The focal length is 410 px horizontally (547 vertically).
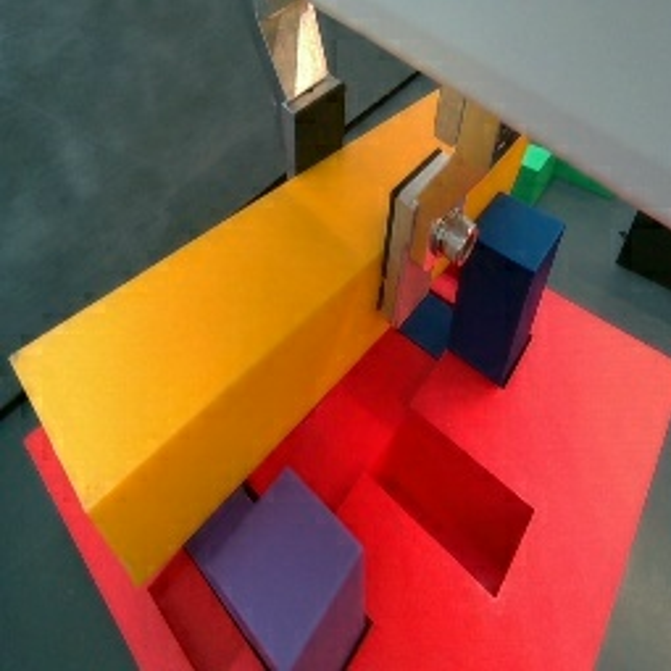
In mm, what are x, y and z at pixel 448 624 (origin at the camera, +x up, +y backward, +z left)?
(-78, -148, -41)

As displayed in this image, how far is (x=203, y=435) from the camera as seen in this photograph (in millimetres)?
94

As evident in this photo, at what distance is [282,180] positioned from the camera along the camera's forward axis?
0.404 meters

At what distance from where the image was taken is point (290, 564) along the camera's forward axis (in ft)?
0.357

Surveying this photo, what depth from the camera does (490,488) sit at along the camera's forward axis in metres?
0.181

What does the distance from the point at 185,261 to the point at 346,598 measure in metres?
0.082

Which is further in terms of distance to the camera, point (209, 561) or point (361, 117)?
point (361, 117)

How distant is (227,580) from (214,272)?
62 mm

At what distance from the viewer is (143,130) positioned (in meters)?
0.332

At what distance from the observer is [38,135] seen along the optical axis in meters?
0.293

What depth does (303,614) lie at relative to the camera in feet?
0.335

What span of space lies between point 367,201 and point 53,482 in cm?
16.9

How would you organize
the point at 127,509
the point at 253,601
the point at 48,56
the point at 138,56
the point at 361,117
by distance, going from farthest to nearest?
the point at 361,117 → the point at 138,56 → the point at 48,56 → the point at 253,601 → the point at 127,509

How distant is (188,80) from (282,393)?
0.321 meters

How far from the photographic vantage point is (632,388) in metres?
0.194

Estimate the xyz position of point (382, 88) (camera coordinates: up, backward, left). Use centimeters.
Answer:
(21.3, -47.1, -5.4)

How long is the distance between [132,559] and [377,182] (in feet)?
0.353

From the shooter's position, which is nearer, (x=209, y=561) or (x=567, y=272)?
(x=209, y=561)

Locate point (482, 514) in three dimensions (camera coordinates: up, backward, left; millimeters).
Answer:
(-63, -192, -69)

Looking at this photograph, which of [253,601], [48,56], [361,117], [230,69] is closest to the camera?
[253,601]

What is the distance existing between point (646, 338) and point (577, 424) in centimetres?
13.9

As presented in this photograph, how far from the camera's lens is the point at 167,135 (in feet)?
1.119

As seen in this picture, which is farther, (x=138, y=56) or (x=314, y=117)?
(x=138, y=56)
